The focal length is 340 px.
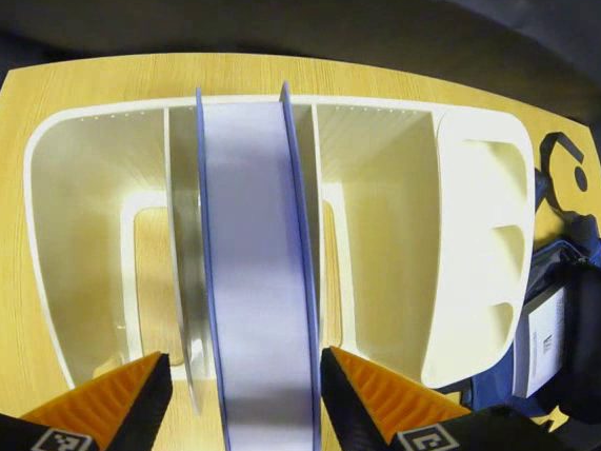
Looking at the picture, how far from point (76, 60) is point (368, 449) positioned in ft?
1.61

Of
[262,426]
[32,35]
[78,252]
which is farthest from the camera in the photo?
[32,35]

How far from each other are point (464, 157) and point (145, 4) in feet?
1.06

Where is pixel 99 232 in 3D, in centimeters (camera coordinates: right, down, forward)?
(-16.4, 0.7, 23.8)

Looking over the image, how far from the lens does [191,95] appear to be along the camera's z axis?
1.100 ft

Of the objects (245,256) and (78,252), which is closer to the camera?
(245,256)

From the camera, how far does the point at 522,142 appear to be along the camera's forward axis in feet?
0.62

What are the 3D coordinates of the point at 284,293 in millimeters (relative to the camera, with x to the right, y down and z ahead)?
(-5, 25, 105)

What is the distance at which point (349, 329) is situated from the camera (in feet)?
1.06

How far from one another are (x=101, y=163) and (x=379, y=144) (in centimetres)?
19.6

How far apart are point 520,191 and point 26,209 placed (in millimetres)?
307

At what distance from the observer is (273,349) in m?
0.10

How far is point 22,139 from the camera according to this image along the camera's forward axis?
0.898 feet

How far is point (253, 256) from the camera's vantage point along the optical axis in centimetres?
10.5

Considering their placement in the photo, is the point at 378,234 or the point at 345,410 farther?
the point at 378,234

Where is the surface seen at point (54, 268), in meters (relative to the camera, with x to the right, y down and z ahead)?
(-0.139, 0.029, 0.151)

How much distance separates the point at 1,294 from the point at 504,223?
0.46 metres

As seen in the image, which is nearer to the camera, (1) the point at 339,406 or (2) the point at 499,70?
(1) the point at 339,406

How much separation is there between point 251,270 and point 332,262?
0.23 m

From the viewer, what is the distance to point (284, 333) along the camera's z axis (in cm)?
10.4

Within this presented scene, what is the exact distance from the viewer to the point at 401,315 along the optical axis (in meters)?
0.23

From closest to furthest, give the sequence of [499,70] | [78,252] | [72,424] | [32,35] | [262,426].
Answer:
[72,424] → [262,426] → [78,252] → [32,35] → [499,70]

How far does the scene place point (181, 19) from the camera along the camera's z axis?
10.64 inches
